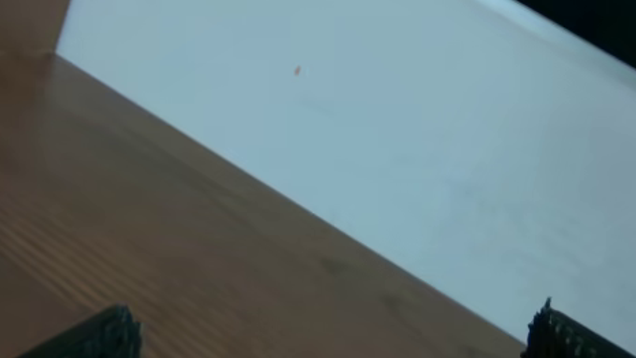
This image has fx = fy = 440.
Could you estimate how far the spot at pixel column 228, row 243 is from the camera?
19.0 in
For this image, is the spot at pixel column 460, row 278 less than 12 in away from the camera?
nope
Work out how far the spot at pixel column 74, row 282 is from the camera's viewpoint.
13.6 in
